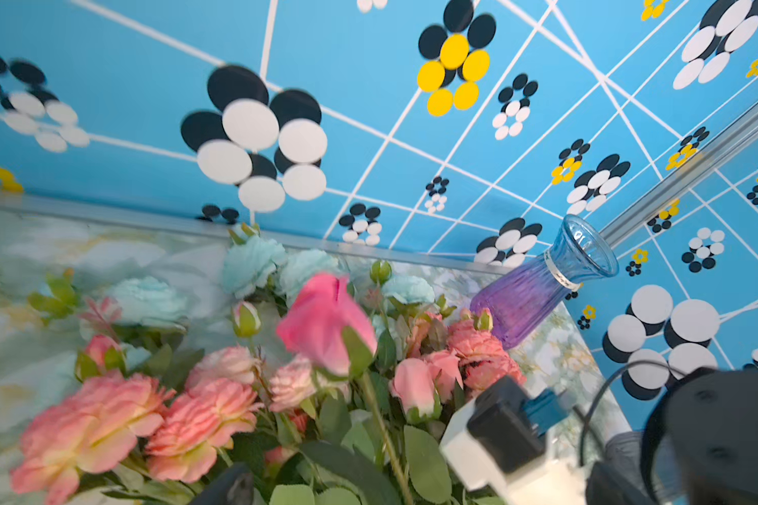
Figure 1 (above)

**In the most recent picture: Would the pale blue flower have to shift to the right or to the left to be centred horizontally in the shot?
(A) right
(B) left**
(A)

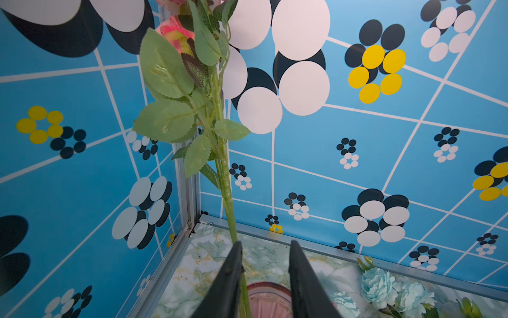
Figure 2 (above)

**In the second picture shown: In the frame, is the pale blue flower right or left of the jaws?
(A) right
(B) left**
(A)

